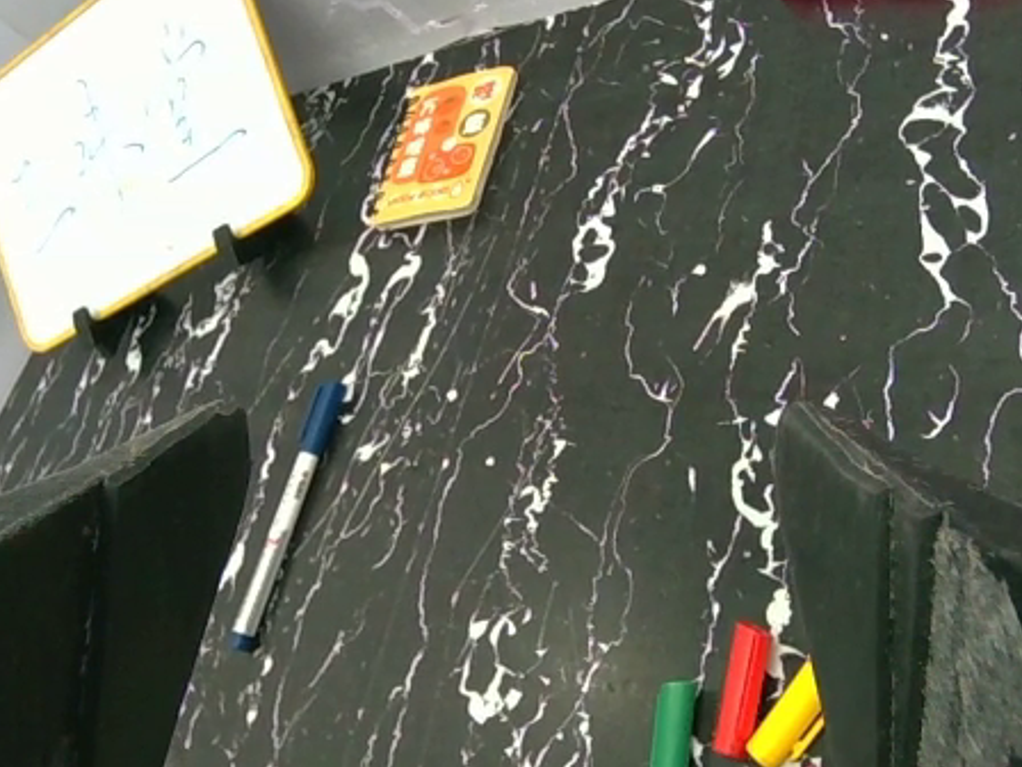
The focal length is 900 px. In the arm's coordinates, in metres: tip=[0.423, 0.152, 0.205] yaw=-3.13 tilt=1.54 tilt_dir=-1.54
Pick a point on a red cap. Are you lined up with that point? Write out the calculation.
Red cap: pixel (751, 642)
Going straight down, the gripper lands at: (865, 676)
Offset right in the picture ≈ -0.031 m
Offset up in the picture ≈ 0.014 m
Picture right, in the arm's axes = (cos(yaw), sin(yaw)) = (cos(-3.13), sin(-3.13)) = (-1.000, -0.012)
Picture up, in the arm's axes = (-sin(yaw), cos(yaw)) = (0.012, -1.000)
Move = offset right * picture right + offset up * picture up = -0.031 * (-1.000, -0.012) + 0.014 * (0.012, -1.000) = (0.031, -0.014) m
New position = tip + move = (0.423, 0.152) + (0.031, -0.014) = (0.454, 0.138) m
Length of the move = sqrt(0.031^2 + (-0.014)^2) = 0.034 m
Lined up (within 0.02 m)? 0.034 >= 0.02, so no
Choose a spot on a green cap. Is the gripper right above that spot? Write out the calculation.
Green cap: pixel (676, 697)
Going straight down, the gripper lands at: (865, 676)
Offset right in the picture ≈ -0.059 m
Offset up in the picture ≈ 0.002 m
Picture right, in the arm's axes = (cos(yaw), sin(yaw)) = (cos(-3.13), sin(-3.13)) = (-1.000, -0.012)
Picture up, in the arm's axes = (-sin(yaw), cos(yaw)) = (0.012, -1.000)
Move = offset right * picture right + offset up * picture up = -0.059 * (-1.000, -0.012) + 0.002 * (0.012, -1.000) = (0.059, -0.001) m
New position = tip + move = (0.423, 0.152) + (0.059, -0.001) = (0.482, 0.151) m
Length of the move = sqrt(0.059^2 + (-0.001)^2) = 0.059 m
Lined up (within 0.02 m)? 0.059 >= 0.02, so no
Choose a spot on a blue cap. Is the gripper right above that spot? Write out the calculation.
Blue cap: pixel (325, 407)
Going straight down, the gripper lands at: (865, 676)
Offset right in the picture ≈ -0.245 m
Offset up in the picture ≈ 0.176 m
Picture right, in the arm's axes = (cos(yaw), sin(yaw)) = (cos(-3.13), sin(-3.13)) = (-1.000, -0.012)
Picture up, in the arm's axes = (-sin(yaw), cos(yaw)) = (0.012, -1.000)
Move = offset right * picture right + offset up * picture up = -0.245 * (-1.000, -0.012) + 0.176 * (0.012, -1.000) = (0.247, -0.173) m
New position = tip + move = (0.423, 0.152) + (0.247, -0.173) = (0.670, -0.021) m
Length of the move = sqrt(0.247^2 + (-0.173)^2) = 0.302 m
Lined up (within 0.02 m)? 0.302 >= 0.02, so no
